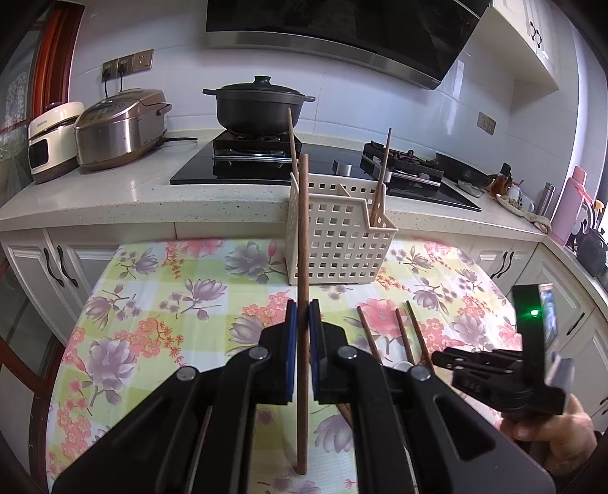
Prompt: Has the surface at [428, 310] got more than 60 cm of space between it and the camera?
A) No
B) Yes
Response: A

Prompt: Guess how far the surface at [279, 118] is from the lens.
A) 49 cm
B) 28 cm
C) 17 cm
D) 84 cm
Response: A

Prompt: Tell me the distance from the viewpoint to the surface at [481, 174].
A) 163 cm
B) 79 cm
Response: B

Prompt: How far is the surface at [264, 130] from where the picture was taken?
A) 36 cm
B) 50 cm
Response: B

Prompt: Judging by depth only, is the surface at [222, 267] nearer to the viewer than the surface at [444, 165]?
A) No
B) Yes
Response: B

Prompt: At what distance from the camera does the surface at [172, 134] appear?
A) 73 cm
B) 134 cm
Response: A

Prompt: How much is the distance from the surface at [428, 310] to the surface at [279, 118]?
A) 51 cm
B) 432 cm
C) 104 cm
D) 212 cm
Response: A

